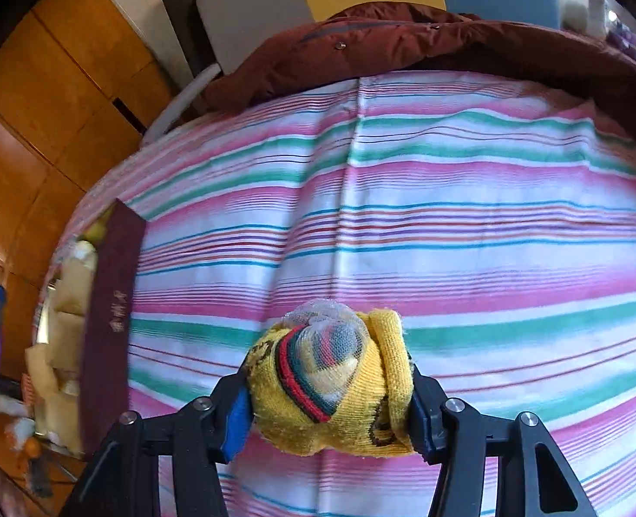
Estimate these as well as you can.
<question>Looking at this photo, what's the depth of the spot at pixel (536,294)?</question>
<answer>Roughly 11.1 centimetres</answer>
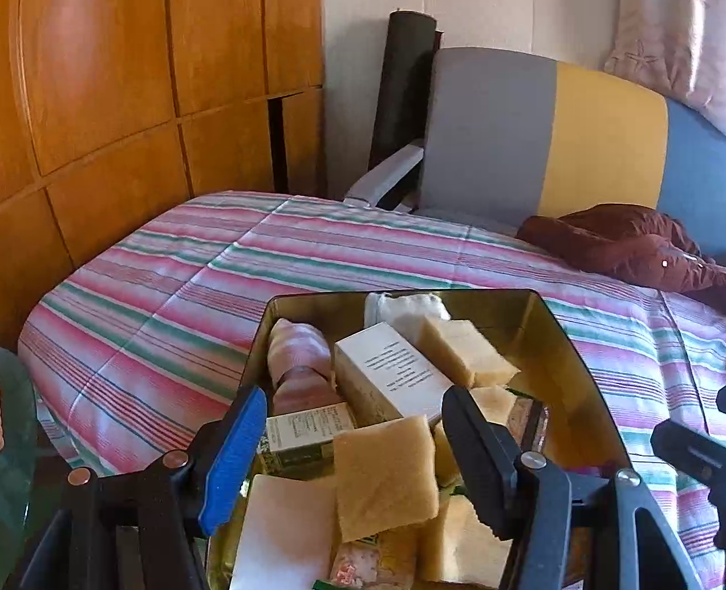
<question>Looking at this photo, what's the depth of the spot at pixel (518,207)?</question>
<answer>Roughly 94.9 centimetres</answer>
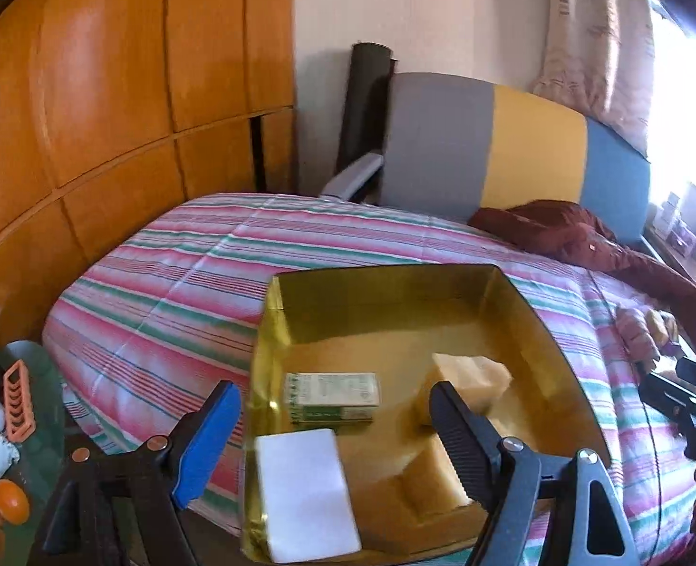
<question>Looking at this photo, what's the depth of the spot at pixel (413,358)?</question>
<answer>Roughly 28.6 centimetres</answer>
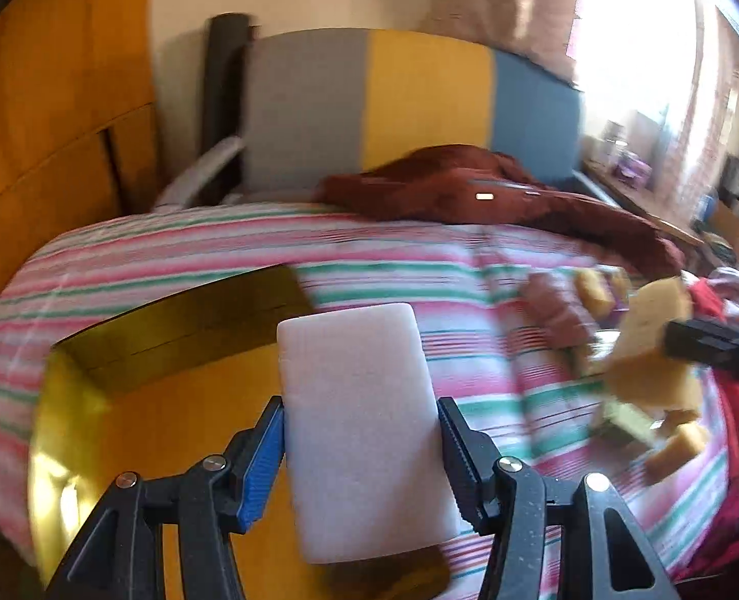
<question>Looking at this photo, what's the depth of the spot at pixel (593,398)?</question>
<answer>Roughly 24.8 centimetres</answer>
